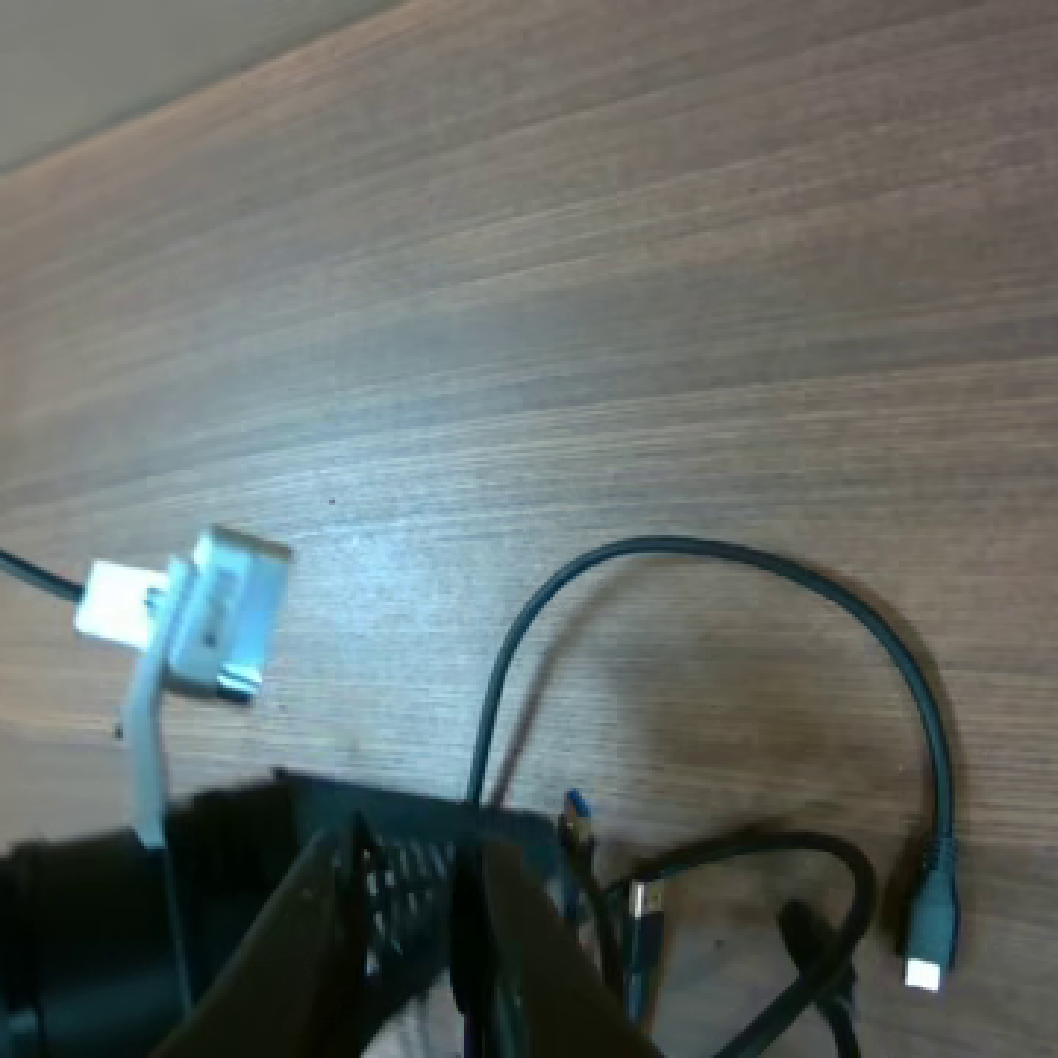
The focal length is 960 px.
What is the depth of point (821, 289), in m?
0.342
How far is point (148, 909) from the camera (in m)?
0.211
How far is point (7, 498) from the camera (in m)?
0.592
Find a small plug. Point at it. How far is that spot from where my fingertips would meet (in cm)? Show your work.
Where the fingertips would meet: pixel (417, 877), depth ≈ 9.5 cm
Small plug: pixel (936, 897), depth ≈ 28.0 cm
Ahead = object depth - fingertip depth = 28.0 - 9.5 = 18.5 cm
Right of the fingertips ≈ 15.3 cm
Down from the fingertips ≈ 7.5 cm
Distance = sqrt(ahead^2 + right^2 + down^2) = sqrt(18.5^2 + 15.3^2 + 7.5^2) = 25.2 cm
